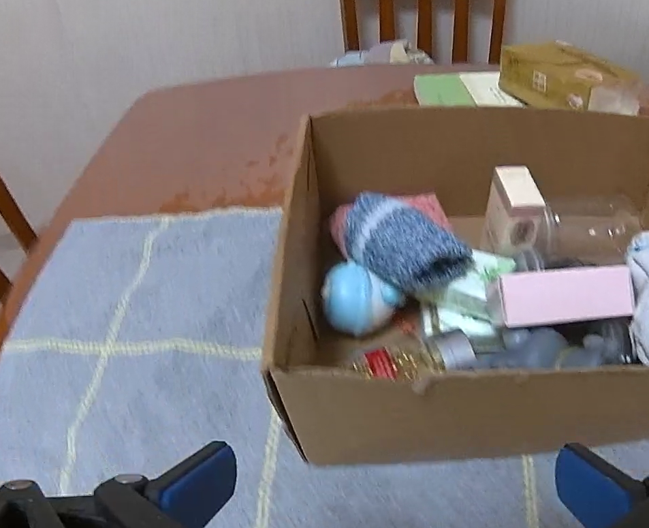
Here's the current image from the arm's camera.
point (640, 278) depth estimate:
26.5 cm
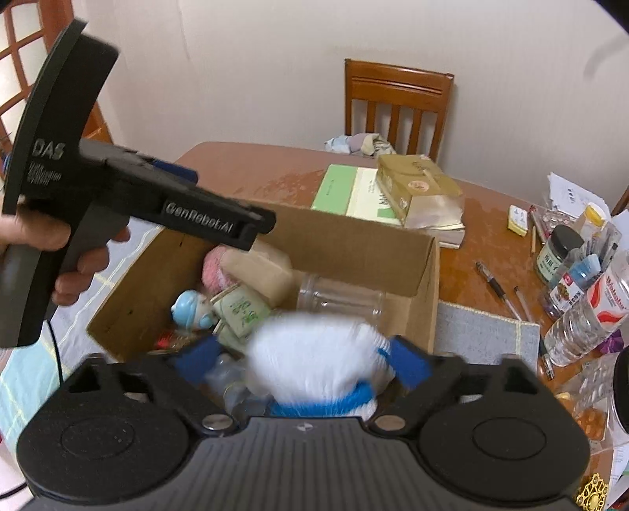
point (499, 326) depth estimate:
30.3 cm
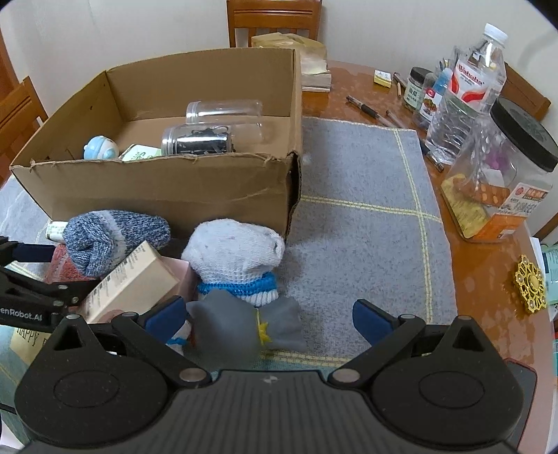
point (178, 219) depth estimate:
19.6 cm
